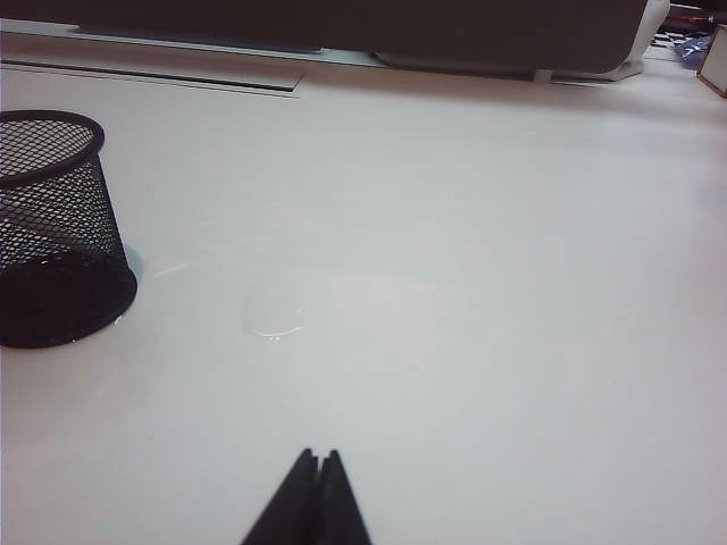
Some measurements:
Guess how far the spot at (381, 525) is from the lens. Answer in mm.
The depth is 212 mm.
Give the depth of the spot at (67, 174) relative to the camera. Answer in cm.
Roughly 23.9 cm.
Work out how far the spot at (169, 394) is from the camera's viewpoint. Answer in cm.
Estimated at 25.6 cm.
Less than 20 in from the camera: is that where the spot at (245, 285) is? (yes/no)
Yes
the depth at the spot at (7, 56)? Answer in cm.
Estimated at 65.8 cm.
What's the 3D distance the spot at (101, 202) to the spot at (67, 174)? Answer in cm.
3.4 cm
